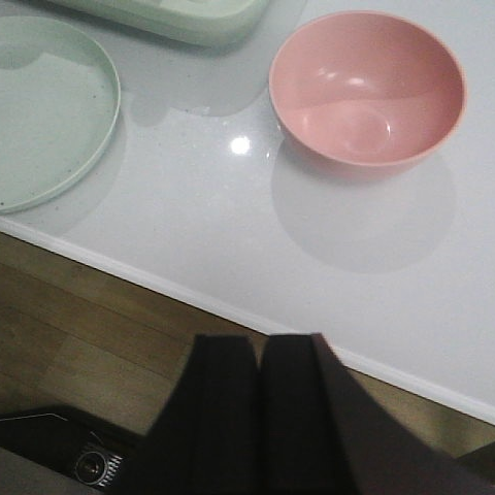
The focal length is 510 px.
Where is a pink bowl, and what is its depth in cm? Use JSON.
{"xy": [368, 90], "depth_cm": 40.1}
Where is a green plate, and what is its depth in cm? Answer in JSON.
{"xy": [22, 90], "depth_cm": 41.6}
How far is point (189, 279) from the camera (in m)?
0.356
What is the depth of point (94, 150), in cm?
38.8
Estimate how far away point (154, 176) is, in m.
0.388
